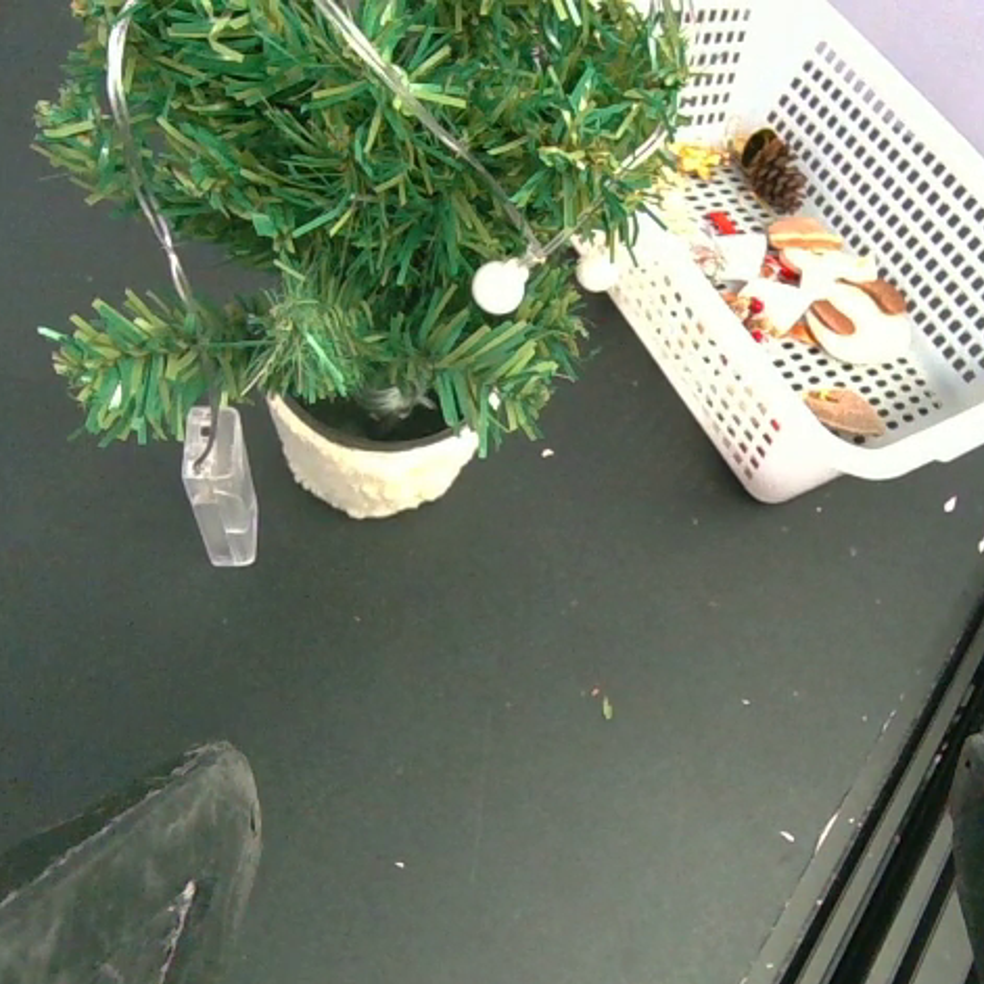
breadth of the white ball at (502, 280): 15 millimeters
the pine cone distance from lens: 578 millimeters
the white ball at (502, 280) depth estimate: 240 millimeters
